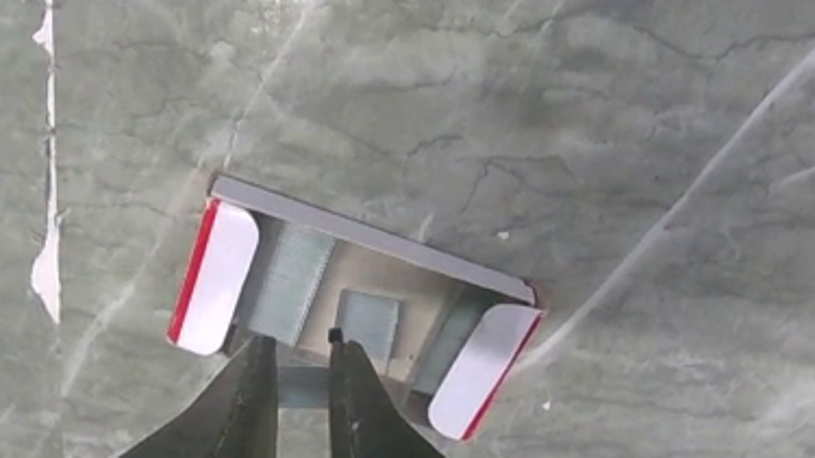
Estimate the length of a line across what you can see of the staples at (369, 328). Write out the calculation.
Physical size ~ 1.4 cm
Edges: (335, 321), (397, 334)
Size in pixels = sqrt((397 - 335)**2 + (334 - 321)**2) = 63 px
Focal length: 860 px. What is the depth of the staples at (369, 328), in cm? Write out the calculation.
Depth = focal length * physical size / size in pixels = 860 * 1.4 / 63 = 19.1 cm
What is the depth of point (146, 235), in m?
0.179
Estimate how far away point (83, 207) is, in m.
0.178
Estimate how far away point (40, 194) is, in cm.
17.7
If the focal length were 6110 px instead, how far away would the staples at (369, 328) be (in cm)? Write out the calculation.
Depth = focal length * physical size / size in pixels = 6110 * 1.4 / 63 = 135.8 cm
